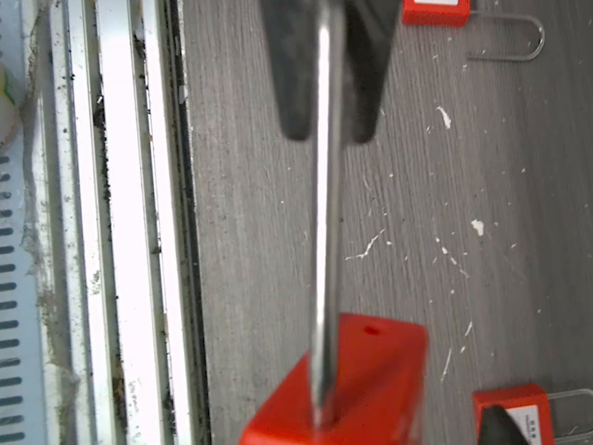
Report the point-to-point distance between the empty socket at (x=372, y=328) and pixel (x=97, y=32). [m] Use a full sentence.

Between the empty socket at (x=372, y=328) and pixel (x=97, y=32), the distance is 0.316 metres.

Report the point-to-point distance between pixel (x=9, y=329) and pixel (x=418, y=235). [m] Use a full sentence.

Between pixel (x=9, y=329) and pixel (x=418, y=235), the distance is 0.268 metres.

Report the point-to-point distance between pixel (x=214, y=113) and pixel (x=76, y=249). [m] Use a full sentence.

Between pixel (x=214, y=113) and pixel (x=76, y=249), the distance is 0.120 metres.

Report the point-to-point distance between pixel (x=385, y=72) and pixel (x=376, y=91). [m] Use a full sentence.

Between pixel (x=385, y=72) and pixel (x=376, y=91), the distance is 0.003 metres.

